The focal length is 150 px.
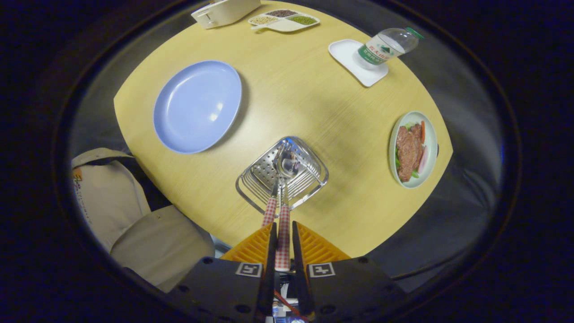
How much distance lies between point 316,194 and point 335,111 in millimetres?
196

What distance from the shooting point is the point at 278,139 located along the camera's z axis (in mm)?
266

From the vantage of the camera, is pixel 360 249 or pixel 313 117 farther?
pixel 360 249

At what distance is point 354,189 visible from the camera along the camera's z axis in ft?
0.975

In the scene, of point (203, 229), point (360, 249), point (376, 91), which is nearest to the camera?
point (376, 91)

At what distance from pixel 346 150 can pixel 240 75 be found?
0.278 m

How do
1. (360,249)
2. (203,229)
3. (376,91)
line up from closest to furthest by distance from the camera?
(376,91) < (203,229) < (360,249)

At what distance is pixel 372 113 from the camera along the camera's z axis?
256 millimetres

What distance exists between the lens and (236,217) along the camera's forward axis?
11.90 inches

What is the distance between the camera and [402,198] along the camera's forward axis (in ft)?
1.027

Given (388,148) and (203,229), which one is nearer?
(388,148)

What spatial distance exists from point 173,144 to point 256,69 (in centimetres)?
24.8

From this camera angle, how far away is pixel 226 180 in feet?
0.921

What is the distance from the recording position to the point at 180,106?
227 millimetres

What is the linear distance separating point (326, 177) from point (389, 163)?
0.505 ft

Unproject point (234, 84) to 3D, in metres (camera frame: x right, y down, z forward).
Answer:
(-0.103, -0.176, 0.215)

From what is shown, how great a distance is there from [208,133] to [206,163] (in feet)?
0.237

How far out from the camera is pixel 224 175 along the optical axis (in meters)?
0.278

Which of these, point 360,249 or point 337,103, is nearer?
point 337,103

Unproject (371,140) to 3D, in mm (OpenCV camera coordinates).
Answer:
(172, -66, 272)

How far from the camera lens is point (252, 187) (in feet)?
0.937

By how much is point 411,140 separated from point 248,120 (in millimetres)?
346

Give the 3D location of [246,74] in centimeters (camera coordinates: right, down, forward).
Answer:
(-8.7, -21.2, 22.8)
